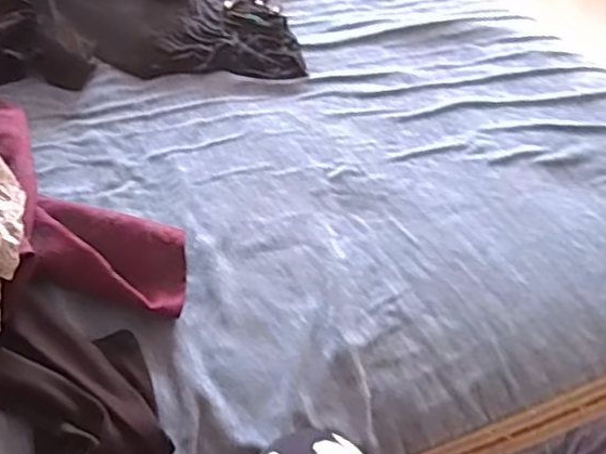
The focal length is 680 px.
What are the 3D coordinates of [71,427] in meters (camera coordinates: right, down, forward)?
(-0.166, 0.143, 0.476)

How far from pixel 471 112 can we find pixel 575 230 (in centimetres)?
19.5

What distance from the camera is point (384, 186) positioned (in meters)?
0.754

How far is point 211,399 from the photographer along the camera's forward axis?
1.764 ft

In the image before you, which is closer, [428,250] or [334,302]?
[334,302]

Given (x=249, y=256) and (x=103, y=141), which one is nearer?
(x=249, y=256)

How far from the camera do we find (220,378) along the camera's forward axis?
55.2cm

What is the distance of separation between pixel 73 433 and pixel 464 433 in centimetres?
31.4

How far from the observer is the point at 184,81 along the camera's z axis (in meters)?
0.838

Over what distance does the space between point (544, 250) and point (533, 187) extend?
9.4 cm

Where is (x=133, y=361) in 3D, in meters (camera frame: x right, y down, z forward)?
(-0.137, 0.108, 0.542)

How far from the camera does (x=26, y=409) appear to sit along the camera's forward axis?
19.33 inches

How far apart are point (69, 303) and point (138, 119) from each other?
0.278 meters

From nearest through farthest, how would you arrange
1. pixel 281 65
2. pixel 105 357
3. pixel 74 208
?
pixel 105 357 → pixel 74 208 → pixel 281 65

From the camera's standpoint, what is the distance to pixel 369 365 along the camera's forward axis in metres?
0.597

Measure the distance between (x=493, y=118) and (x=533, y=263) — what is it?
22.8 cm

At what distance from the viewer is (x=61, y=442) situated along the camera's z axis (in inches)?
18.53

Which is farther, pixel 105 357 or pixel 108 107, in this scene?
pixel 108 107

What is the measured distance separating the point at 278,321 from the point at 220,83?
362mm

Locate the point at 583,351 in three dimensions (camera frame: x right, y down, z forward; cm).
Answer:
(23.7, 10.6, 66.8)

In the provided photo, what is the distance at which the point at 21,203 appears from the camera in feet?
1.879

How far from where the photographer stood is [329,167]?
2.506 ft

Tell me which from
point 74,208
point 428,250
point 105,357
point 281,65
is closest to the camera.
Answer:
point 105,357
